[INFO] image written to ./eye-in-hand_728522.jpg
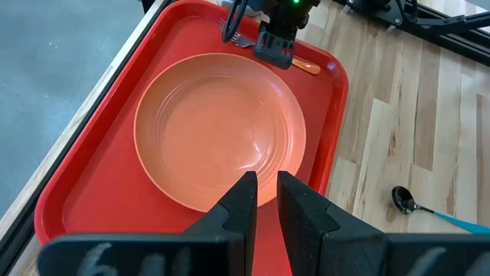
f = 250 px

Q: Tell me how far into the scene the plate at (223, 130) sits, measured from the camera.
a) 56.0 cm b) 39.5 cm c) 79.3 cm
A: b) 39.5 cm
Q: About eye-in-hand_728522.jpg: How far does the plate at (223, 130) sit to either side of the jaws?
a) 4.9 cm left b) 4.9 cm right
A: a) 4.9 cm left
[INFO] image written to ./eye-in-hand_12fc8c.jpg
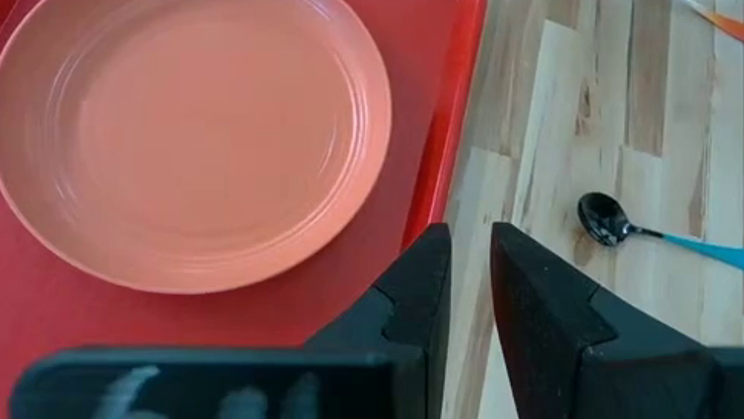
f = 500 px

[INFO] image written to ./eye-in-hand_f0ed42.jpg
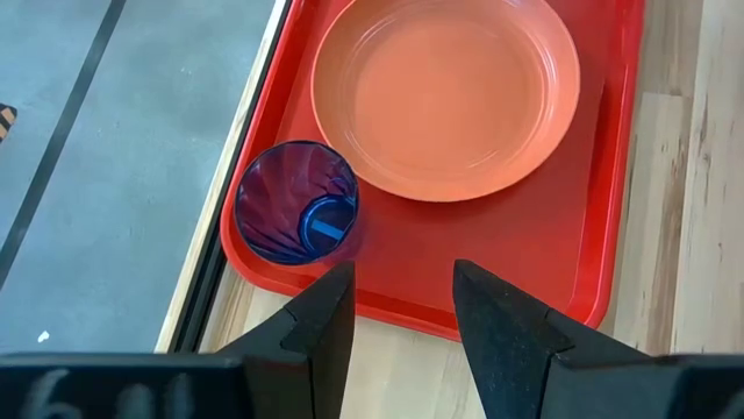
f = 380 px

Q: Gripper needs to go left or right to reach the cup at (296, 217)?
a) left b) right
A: a) left
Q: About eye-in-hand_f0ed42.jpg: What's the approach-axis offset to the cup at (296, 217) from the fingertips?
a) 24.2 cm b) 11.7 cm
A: a) 24.2 cm
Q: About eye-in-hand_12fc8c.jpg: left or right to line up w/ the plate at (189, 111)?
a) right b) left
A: b) left
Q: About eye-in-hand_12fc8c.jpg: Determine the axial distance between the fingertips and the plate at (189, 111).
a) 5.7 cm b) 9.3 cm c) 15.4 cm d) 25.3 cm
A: d) 25.3 cm
